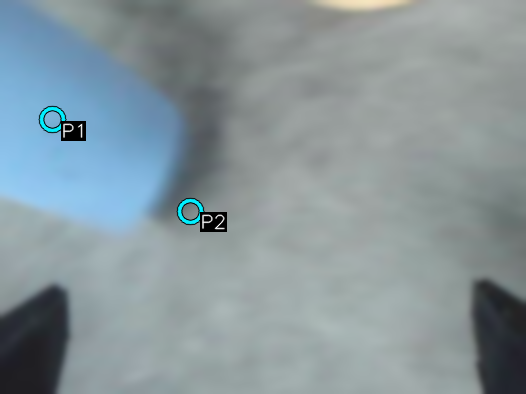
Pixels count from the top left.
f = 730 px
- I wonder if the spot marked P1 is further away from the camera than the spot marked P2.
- no
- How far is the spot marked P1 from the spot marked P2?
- about 3.4 inches
